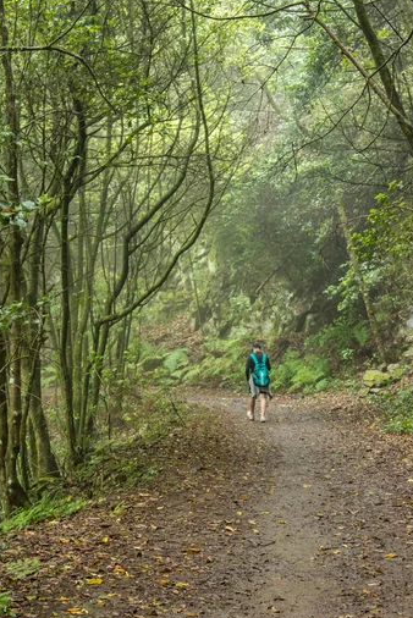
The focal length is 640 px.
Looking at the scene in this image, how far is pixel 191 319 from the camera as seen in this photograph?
29.9m

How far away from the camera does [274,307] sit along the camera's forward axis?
24.9 m

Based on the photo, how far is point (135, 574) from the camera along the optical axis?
557cm

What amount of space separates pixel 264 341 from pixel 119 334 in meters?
9.94

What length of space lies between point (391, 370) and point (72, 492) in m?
10.9

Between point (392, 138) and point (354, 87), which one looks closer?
point (392, 138)

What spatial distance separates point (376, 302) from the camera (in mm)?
19922

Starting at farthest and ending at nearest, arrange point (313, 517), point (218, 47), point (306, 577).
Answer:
point (218, 47) > point (313, 517) > point (306, 577)

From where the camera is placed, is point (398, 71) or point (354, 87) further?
point (354, 87)

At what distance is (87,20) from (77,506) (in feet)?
20.8

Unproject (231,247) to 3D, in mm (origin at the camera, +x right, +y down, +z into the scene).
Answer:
(1067, -2623, 27029)

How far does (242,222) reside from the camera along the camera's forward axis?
24171 mm

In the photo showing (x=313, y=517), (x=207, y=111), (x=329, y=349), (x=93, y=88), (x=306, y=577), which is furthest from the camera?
(x=329, y=349)

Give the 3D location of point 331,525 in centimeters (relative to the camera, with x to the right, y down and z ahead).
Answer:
(140, 243, 707)

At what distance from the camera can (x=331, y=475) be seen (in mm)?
9441

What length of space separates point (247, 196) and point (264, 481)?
1596 centimetres

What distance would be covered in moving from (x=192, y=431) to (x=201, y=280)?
1796cm

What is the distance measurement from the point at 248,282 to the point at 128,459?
1743cm

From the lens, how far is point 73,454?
10176mm

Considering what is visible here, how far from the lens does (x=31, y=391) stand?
9.34 metres

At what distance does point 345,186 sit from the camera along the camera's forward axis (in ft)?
59.8

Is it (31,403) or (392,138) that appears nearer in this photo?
(31,403)

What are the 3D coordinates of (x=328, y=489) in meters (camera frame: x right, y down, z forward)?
(1.67, 2.47, 8.66)
